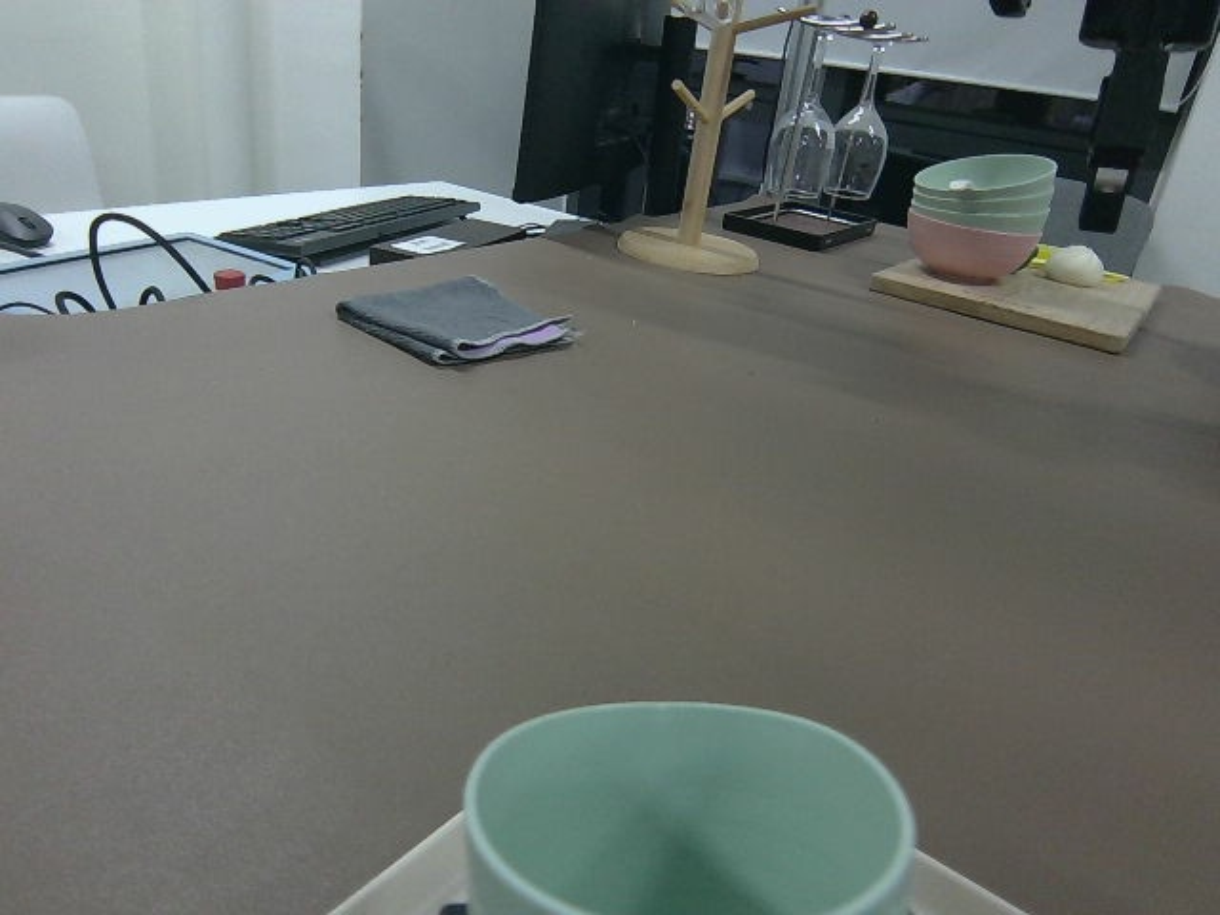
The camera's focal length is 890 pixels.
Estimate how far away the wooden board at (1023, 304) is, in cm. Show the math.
Physical size ≈ 25.3 cm
Edge pixels: (874, 288), (1142, 318)
Apparent size = √((1142 - 874)² + (318 - 288)²) = 270 px
Distance from the camera = focal length × physical size / apparent size = 890 × 25.3 / 270 = 83.4 cm
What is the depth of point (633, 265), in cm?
86.8
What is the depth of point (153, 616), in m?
0.306
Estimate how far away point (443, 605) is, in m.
0.332
